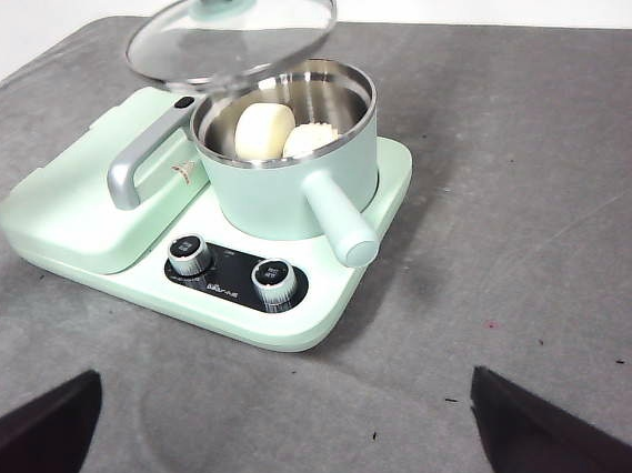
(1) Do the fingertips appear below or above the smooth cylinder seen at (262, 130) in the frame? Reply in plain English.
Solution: The fingertips appear below the smooth cylinder seen at (262, 130) in the frame.
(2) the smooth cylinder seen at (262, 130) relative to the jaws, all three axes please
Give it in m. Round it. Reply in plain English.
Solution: Looks like 0.02 metres to the left, 0.02 metres up and 0.35 metres forward.
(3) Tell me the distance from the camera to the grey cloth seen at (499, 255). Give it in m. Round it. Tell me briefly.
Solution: Depth: 0.45 metres.
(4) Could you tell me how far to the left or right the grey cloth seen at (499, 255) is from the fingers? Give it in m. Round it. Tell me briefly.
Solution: 0.19 metres to the right, roughly.
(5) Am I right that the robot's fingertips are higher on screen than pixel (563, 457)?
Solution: Yes.
